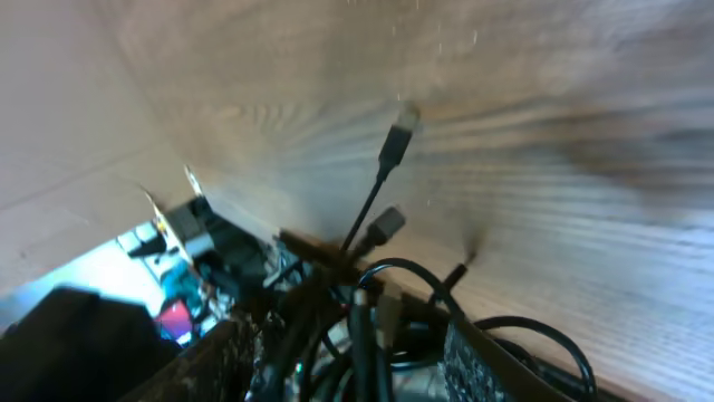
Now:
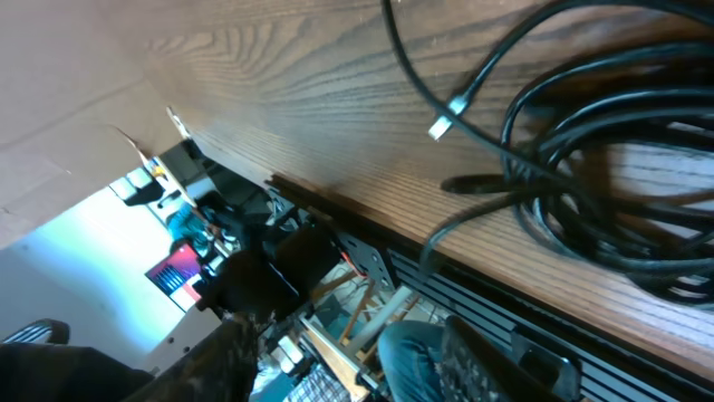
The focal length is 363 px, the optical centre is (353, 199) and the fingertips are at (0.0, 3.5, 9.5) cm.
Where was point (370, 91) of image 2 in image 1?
[375, 161]
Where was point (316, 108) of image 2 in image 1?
[326, 174]
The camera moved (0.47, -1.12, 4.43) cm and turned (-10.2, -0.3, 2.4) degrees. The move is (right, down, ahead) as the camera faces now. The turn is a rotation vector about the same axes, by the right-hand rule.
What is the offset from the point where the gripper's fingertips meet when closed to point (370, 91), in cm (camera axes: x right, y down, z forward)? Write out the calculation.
Match in image 1: (375, 161)
Lens distortion: small
With the camera's turn undone = (375, 161) rotated by (10.2, 0.3, -2.4) degrees = (375, 93)
Shift in x = 375 - 370 = 5 px, too small to triangulate
Estimated depth ≈ 24.2 cm
Right of the camera = (x - centre x) × depth / focal length = (370 - 353) × 24.2 / 363 = 1.1 cm
Down from the camera = (y - centre y) × depth / focal length = (91 - 199) × 24.2 / 363 = -7.2 cm
Offset = (right, down, depth) - fingertips = (1.1, -7.2, 24.2) - (0.0, 3.5, 9.5) = (1.1, -10.7, 14.7) cm
Between the fingers? no
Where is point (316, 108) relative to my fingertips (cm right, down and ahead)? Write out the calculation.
Match in image 1: (326, 174)
Lens distortion: small
With the camera's turn undone = (326, 174) rotated by (10.2, 0.3, -2.4) degrees = (325, 109)
Shift in x = 325 - 316 = 9 px, too small to triangulate
Estimated depth ≈ 31.4 cm
Right of the camera = (x - centre x) × depth / focal length = (316 - 353) × 31.4 / 363 = -3.2 cm
Down from the camera = (y - centre y) × depth / focal length = (108 - 199) × 31.4 / 363 = -7.9 cm
Offset = (right, down, depth) - fingertips = (-3.2, -7.9, 31.4) - (0.0, 3.5, 9.5) = (-3.2, -11.4, 21.9) cm
Between the fingers? no
